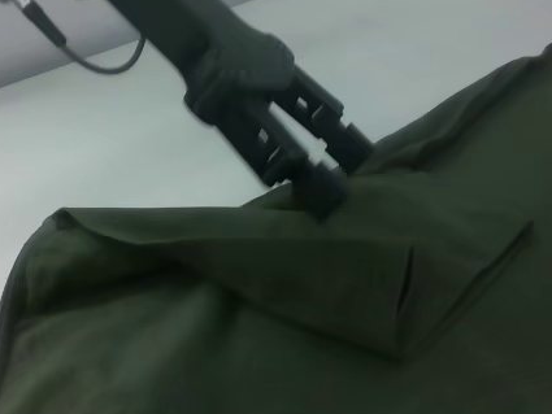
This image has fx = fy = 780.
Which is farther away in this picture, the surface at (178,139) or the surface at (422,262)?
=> The surface at (178,139).
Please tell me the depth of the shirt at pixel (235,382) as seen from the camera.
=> 38.0 centimetres.
